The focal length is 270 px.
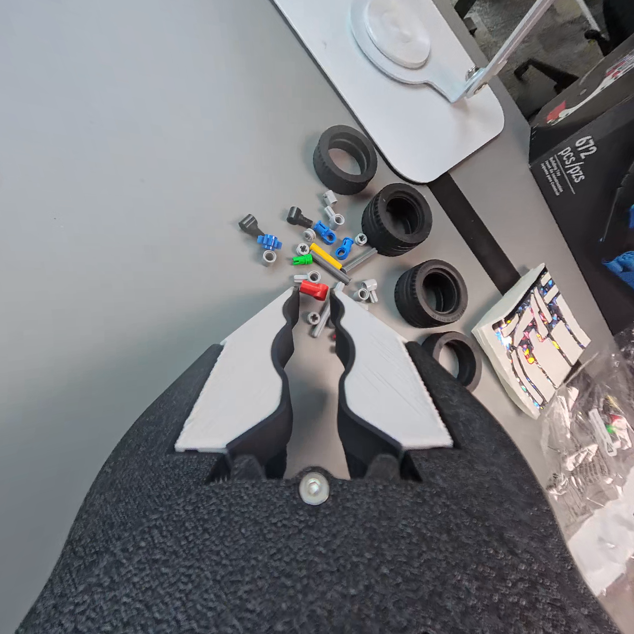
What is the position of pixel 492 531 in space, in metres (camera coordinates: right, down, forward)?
(0.030, 0.037, 0.046)

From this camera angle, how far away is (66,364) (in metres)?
0.118

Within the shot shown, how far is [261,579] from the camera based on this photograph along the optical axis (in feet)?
0.134

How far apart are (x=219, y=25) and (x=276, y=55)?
0.128 ft

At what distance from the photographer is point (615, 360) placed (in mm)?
230

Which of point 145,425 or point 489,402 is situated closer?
point 145,425

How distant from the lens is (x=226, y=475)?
0.207 ft

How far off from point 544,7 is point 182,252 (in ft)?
0.863

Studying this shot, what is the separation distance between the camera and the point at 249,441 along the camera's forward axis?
2.56 inches

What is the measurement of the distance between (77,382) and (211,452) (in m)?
0.099

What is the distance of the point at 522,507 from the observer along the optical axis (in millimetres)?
53

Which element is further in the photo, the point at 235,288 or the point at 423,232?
the point at 423,232

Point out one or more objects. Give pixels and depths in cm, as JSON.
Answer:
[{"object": "sticker sheet", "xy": [532, 336], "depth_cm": 20.7}, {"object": "small red connector", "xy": [314, 290], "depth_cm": 15.0}, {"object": "dark box", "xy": [583, 154], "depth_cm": 22.9}, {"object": "grey axle", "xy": [323, 321], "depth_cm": 15.7}]

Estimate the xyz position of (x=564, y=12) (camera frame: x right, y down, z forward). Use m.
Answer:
(1.864, -2.298, 2.006)

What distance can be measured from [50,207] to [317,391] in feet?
0.529

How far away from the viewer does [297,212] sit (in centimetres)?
16.1

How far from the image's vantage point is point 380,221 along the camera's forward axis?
16.4 cm

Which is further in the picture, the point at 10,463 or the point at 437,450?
the point at 10,463
